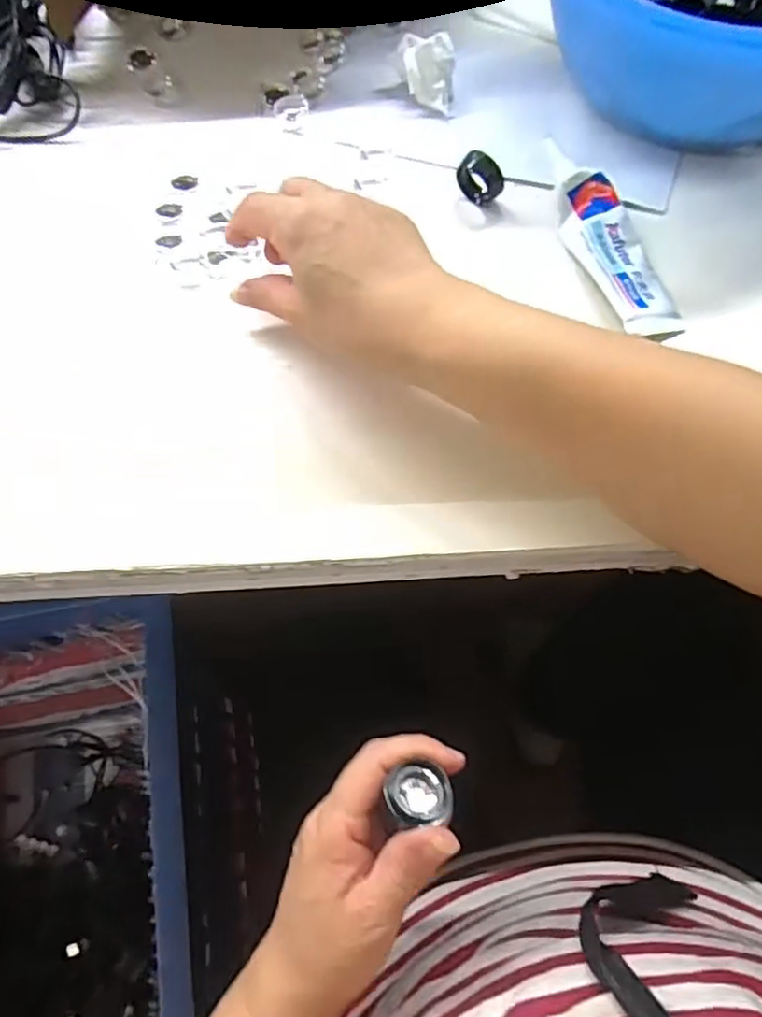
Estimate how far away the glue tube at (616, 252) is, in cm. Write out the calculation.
Edges: (551, 140), (650, 339)
True span ≈ 12.2 cm
Span in the image = √((650 − 551)² + (339 − 140)²) = 222 px
Focal length ≈ 650 px
Depth = focal length × true span ÷ span in the image = 650 × 12.2 ÷ 222 = 35.7 cm
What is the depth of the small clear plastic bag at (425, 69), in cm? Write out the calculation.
Edges: (441, 31), (446, 116)
True span ≈ 5.4 cm
Span in the image = √((446 − 441)² + (116 − 31)²) = 85 px
Depth = focal length × true span ÷ span in the image = 650 × 5.4 ÷ 85 = 41.3 cm
